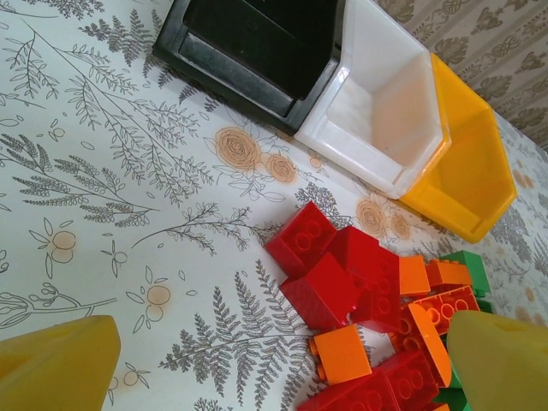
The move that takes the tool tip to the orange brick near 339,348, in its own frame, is 3.9 cm to the right, 10.7 cm down and 8.5 cm forward.
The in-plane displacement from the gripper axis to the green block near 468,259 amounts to 18.8 cm to the right and 12.0 cm down.
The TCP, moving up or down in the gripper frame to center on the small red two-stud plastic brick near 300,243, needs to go 5.6 cm down.
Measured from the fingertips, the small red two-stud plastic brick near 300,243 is 14.6 cm away.
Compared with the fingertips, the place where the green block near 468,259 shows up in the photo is higher.
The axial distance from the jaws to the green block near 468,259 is 20.5 cm.
